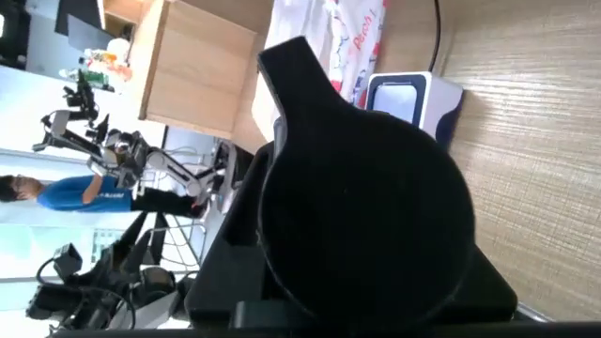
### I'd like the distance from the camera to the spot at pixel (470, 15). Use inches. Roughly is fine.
About 14in.

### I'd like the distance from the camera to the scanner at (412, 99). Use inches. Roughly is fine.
About 13in.

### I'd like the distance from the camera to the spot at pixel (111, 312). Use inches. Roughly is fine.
About 20in.

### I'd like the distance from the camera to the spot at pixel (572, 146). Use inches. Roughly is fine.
About 10in.

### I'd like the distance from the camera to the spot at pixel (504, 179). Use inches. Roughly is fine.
About 12in.

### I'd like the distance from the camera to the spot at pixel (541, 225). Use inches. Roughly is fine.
About 11in.

